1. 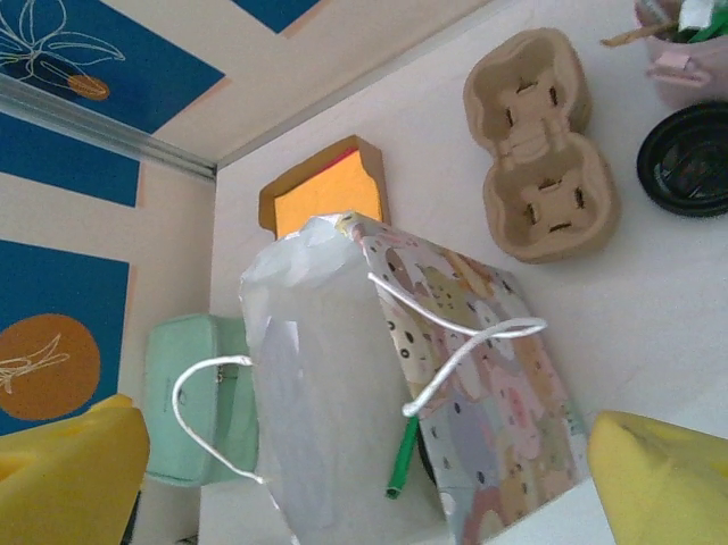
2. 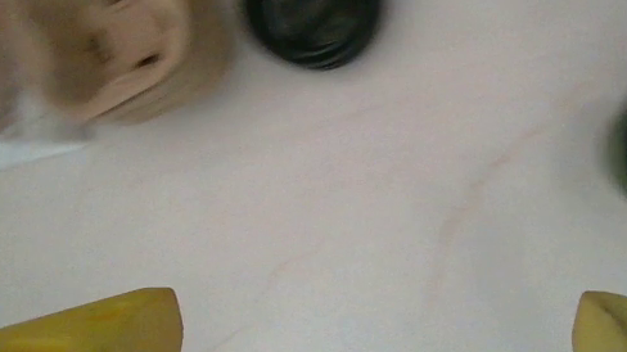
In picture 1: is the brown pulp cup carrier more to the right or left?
Right
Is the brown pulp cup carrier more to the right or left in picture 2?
Left
